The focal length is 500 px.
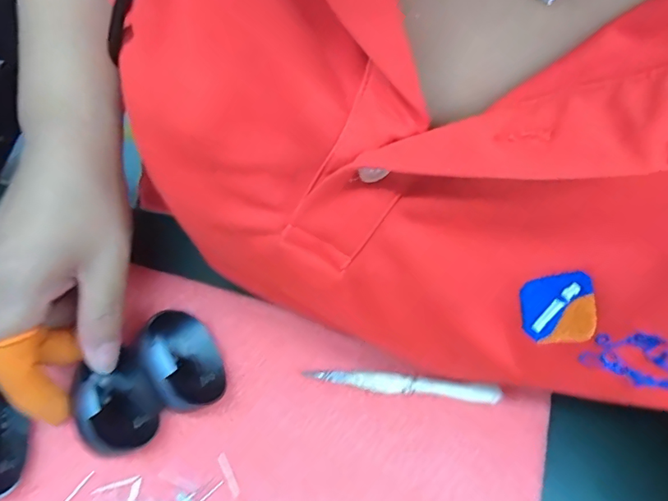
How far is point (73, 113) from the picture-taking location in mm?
249

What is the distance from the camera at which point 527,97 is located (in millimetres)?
156

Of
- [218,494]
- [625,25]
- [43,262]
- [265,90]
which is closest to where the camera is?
[625,25]

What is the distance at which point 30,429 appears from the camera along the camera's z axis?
262 mm

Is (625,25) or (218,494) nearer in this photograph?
(625,25)

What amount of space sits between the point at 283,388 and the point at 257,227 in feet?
0.389

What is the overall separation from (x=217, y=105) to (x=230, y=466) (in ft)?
0.603

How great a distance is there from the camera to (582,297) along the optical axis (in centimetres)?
17.3

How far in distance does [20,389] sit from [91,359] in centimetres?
3.3

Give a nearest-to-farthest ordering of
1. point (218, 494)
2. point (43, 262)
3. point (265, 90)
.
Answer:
1. point (265, 90)
2. point (43, 262)
3. point (218, 494)

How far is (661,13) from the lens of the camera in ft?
0.442

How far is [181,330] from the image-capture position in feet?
0.907

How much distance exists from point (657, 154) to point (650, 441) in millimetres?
206

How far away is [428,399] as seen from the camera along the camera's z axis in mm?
279

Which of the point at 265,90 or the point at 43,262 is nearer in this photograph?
the point at 265,90

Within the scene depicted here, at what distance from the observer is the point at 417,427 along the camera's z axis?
273 millimetres

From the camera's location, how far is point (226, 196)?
19.6 centimetres

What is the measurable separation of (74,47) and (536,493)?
1.099ft

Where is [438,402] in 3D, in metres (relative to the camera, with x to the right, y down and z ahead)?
(0.058, 0.085, 0.279)

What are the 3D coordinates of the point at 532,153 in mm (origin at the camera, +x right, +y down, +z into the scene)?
(59, -29, 149)

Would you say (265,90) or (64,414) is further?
(64,414)

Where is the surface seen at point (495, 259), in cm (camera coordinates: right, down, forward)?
(5.9, 0.3, 18.2)

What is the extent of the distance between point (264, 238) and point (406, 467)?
0.151m
